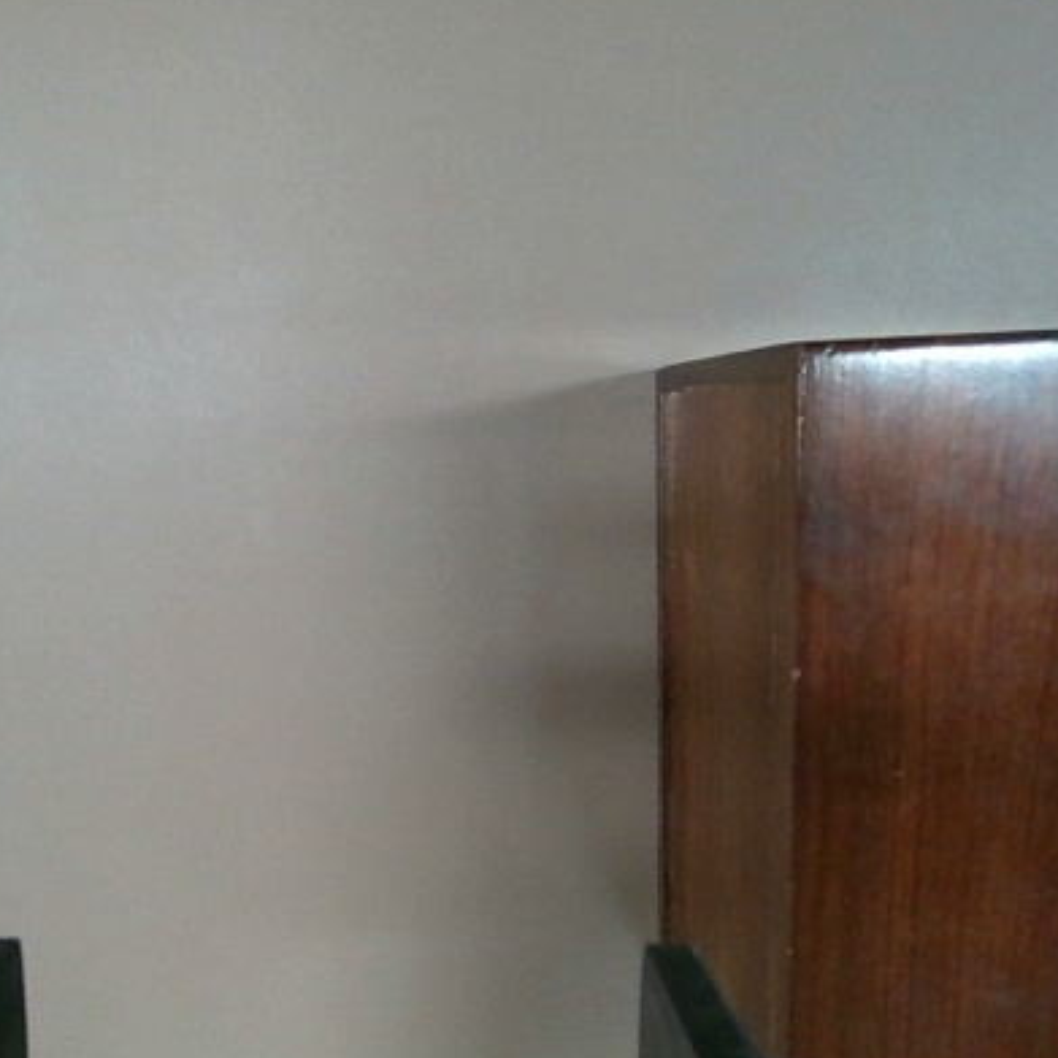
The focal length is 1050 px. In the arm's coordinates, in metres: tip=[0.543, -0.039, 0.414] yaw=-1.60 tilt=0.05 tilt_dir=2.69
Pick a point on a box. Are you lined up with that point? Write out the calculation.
Box: pixel (1016, 750)
Where the gripper would land: (396, 609)
Error right in the image ≈ 0.226 m
Error up in the image ≈ -0.024 m
Image right, in the arm's axes = (cos(yaw), sin(yaw)) = (cos(-1.60), sin(-1.60)) = (-0.029, -1.000)
Image up, in the arm's axes = (-sin(yaw), cos(yaw)) = (1.000, -0.029)
Move = error right × image right + error up × image up = 0.226 × (-0.029, -1.000) + (-0.024) × (1.000, -0.029) = (-0.031, -0.225) m
Goal = tip + move = (0.543, -0.039) + (-0.031, -0.225) = (0.512, -0.264) m
Distance to move = √((-0.031)² + (-0.225)²) = 0.227 m
Lined up (within 0.02 m)? 0.227 ≥ 0.02, so no
